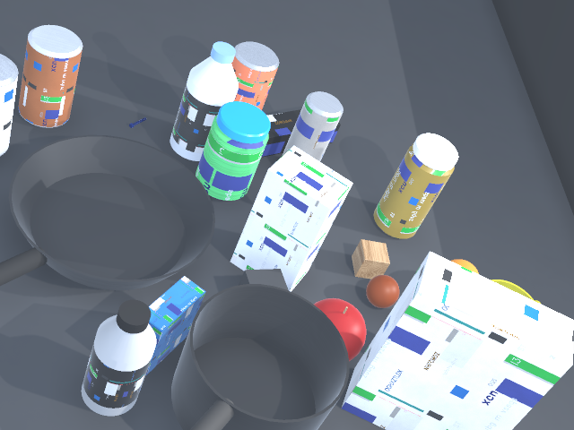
(1) How far from the camera would you say the spot at pixel (82, 8) is in m? Reply in plain English.
Solution: Seen from the camera, the spot at pixel (82, 8) lies at a depth of 1.337 m.
(2) Determine the distance from the bottle at (204, 100) to the pot at (259, 363). Report lengths in m. Reply in plain English.
Solution: The vector from the bottle at (204, 100) to the pot at (259, 363) has a length of 0.355 m.
(3) distance from camera to the ball at (382, 291) in m? Reply in plain English.
Solution: In this image, the depth of the ball at (382, 291) is roughly 1.054 m.
(4) More than 1.9 m between the camera and the jar at (415, 185)? (Y/N)
Solution: N
